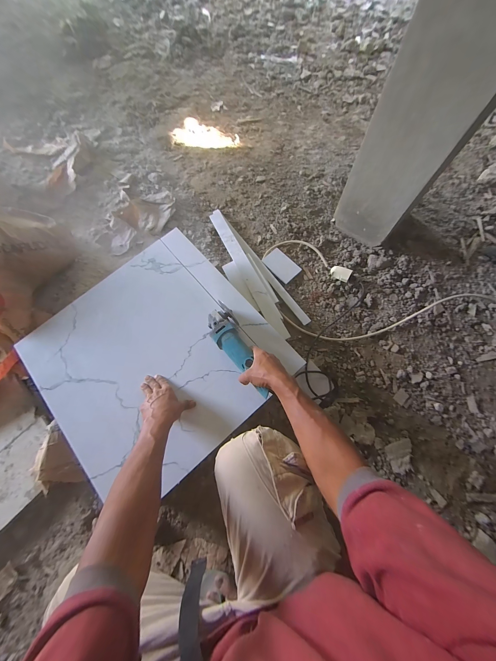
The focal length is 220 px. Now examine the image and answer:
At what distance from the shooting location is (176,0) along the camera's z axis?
1518 mm

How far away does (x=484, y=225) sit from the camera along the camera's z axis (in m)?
0.872

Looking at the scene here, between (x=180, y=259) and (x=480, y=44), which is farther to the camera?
(x=180, y=259)

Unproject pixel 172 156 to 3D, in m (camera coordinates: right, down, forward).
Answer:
(-0.352, -0.811, 1.032)

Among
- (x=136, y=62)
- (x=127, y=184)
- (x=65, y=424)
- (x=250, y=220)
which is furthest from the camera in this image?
(x=136, y=62)

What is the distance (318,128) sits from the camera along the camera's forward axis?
106.4 cm

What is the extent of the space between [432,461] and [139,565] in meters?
0.750

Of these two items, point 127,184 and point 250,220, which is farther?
point 127,184

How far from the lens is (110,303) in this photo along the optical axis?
667mm

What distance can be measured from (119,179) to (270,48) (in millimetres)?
1272

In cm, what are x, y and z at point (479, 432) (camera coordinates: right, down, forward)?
(68.5, 30.2, 65.6)

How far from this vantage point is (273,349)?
1.998ft

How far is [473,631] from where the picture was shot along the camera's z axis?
144 mm

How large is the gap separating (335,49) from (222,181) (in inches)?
47.15

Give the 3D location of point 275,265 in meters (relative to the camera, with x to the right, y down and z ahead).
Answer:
(0.101, -0.235, 0.802)

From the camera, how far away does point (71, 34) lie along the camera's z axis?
4.440 ft

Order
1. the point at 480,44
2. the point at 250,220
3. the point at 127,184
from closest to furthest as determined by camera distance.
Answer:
the point at 480,44, the point at 250,220, the point at 127,184

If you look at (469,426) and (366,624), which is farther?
(469,426)

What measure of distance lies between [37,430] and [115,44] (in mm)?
2143

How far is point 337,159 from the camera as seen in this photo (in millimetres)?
961

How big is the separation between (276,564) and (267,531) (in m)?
0.043

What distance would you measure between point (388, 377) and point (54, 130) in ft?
6.127

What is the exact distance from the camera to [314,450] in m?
0.368
